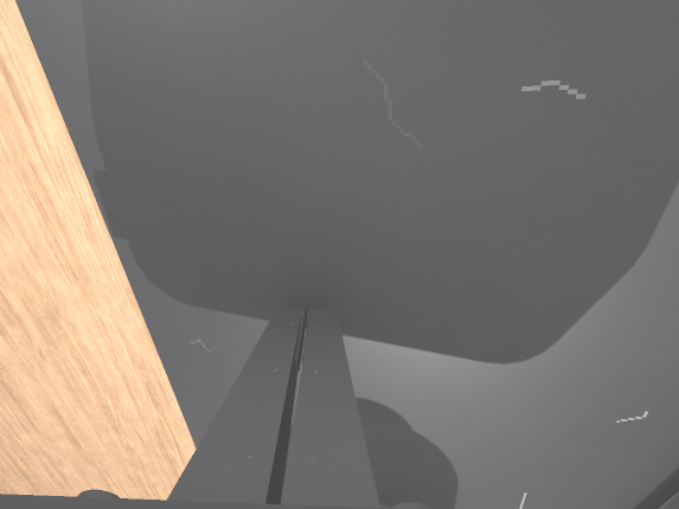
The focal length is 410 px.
Query: Say how far the spot at pixel (17, 82) is from the spot at pixel (93, 270). Give it in cm. Just the number.
Result: 39.6
Query: Compared with the spot at pixel (194, 43), is the spot at pixel (103, 440) closer to the camera? Return a boolean.
Result: false
Query: Is it the spot at pixel (17, 82) or the spot at pixel (13, 296) that's farther from the camera?
Result: spot at pixel (13, 296)
Query: Give the depth of the spot at pixel (125, 392) relative to the camera. Give it in cm. Just the number.
Result: 117.4
Query: What's the camera depth reading for the spot at pixel (93, 270)? Give it in cm. Just the number.
Result: 95.4
